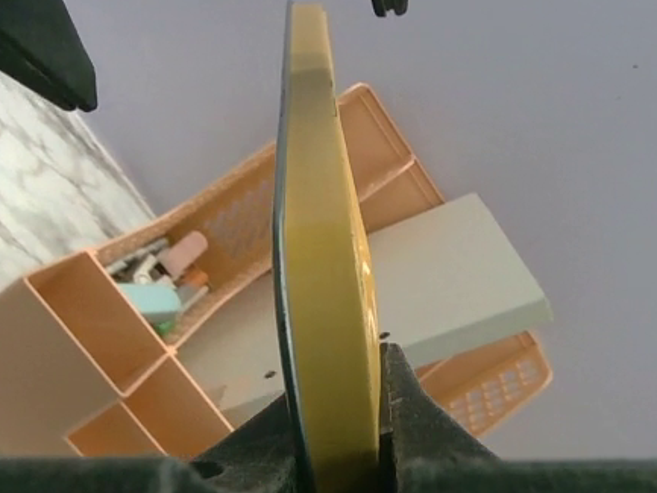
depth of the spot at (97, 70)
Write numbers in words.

Sixty-seven centimetres

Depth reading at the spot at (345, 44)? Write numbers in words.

Sixty-one centimetres

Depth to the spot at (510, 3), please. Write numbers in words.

Fifty-six centimetres

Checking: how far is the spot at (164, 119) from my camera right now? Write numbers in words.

Sixty-seven centimetres

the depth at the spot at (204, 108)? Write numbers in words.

Sixty-five centimetres

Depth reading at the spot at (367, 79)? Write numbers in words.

Sixty-one centimetres

